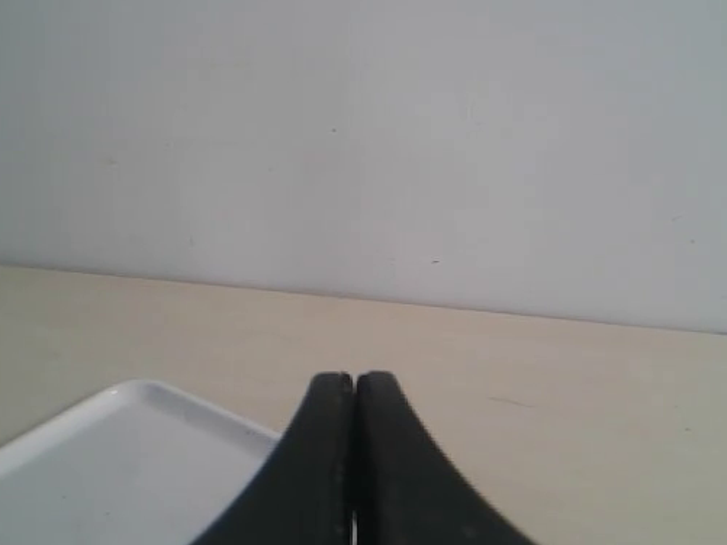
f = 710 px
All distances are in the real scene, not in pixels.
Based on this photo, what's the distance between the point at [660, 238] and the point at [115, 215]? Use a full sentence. The distance from the point at [660, 238] to the point at [115, 215] is 52.6 centimeters.
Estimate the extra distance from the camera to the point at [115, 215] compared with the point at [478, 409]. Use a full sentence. From the camera, the point at [115, 215] is more distant than the point at [478, 409] by 22.1 centimeters.
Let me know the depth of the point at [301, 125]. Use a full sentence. Looking through the camera, the point at [301, 125] is about 64.1 centimeters away.
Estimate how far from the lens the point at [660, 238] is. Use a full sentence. The distance from the camera to the point at [660, 238] comes out to 60.2 centimeters.
